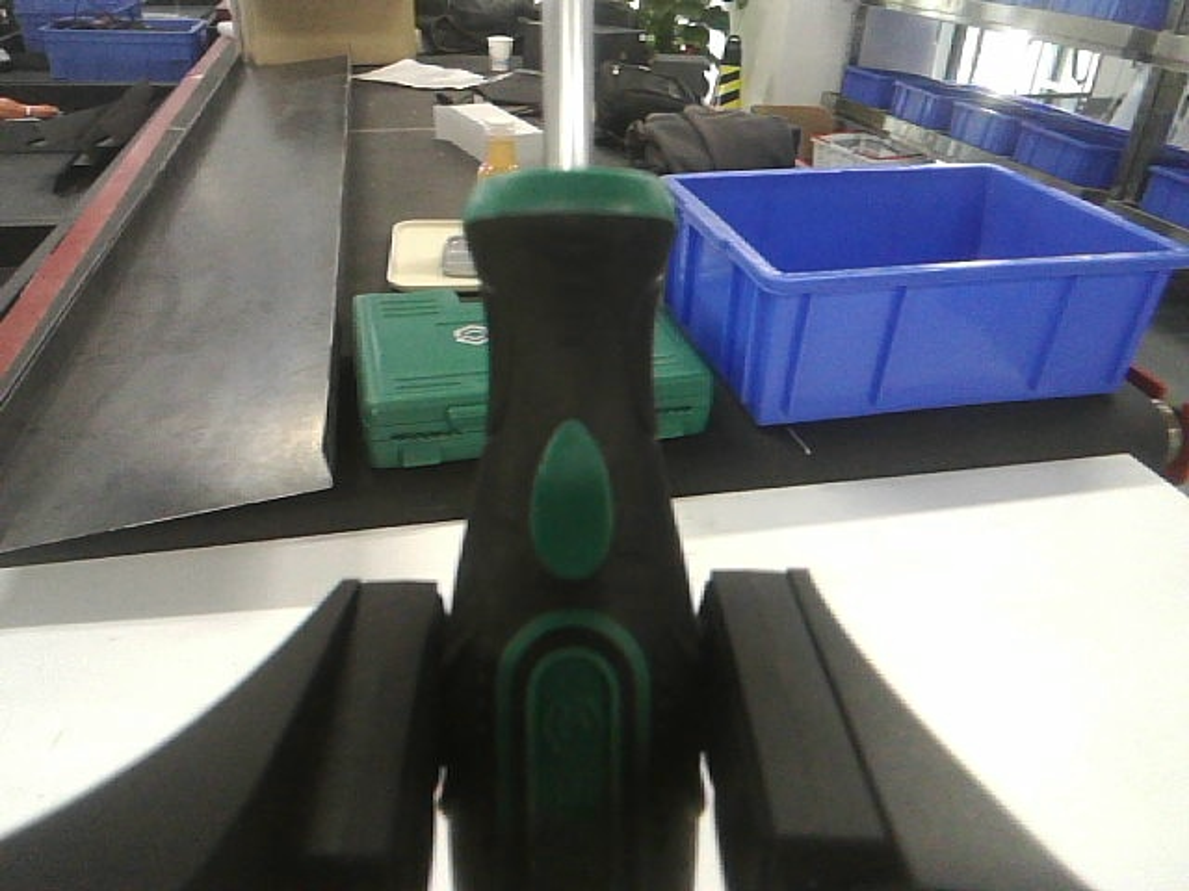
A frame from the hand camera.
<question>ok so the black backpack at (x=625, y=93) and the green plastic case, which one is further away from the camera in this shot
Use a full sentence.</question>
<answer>Checking the black backpack at (x=625, y=93) against the green plastic case, the farther from the camera turns out to be the black backpack.</answer>
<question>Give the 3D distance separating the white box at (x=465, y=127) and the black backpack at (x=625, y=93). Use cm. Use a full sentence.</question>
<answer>The vector from the white box at (x=465, y=127) to the black backpack at (x=625, y=93) has a length of 38.8 centimetres.</answer>
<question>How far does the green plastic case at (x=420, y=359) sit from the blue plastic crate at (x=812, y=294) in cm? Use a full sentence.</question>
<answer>The green plastic case at (x=420, y=359) lies at a distance from the blue plastic crate at (x=812, y=294) of about 38.2 centimetres.</answer>
